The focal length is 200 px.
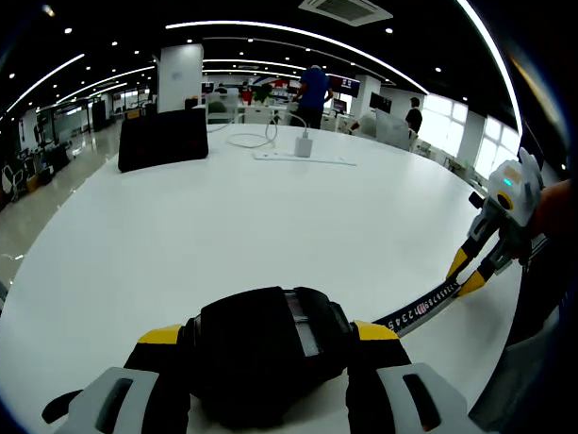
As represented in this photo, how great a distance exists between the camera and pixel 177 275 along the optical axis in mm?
163

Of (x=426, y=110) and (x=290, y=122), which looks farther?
(x=426, y=110)

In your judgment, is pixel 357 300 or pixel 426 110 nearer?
pixel 357 300

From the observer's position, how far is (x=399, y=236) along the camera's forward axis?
278 millimetres

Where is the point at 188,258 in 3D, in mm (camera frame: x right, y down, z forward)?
(-102, 42, 183)

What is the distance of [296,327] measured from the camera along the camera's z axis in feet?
0.195

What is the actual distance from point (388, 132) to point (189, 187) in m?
1.652

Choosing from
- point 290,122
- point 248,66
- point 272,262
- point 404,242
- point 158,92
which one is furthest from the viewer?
point 248,66

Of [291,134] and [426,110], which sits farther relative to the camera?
[426,110]

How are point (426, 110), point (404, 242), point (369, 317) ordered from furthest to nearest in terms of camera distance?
point (426, 110)
point (404, 242)
point (369, 317)

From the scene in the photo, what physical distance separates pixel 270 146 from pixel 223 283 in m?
0.494

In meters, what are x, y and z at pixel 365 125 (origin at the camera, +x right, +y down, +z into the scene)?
(0.746, -0.883, 1.705)

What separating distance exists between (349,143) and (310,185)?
0.607m

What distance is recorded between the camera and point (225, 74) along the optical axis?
4.988 metres

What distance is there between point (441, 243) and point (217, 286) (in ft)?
1.181

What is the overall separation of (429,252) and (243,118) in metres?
3.231

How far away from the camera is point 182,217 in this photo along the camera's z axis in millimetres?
237

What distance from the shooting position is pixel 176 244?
0.642 ft

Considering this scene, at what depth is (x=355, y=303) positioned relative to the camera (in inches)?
6.70

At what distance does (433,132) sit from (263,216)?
6361 millimetres

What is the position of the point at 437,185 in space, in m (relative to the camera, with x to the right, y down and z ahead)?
(0.593, -0.134, 0.636)

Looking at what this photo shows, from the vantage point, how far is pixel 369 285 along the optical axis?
190mm

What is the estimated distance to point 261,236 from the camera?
0.758ft
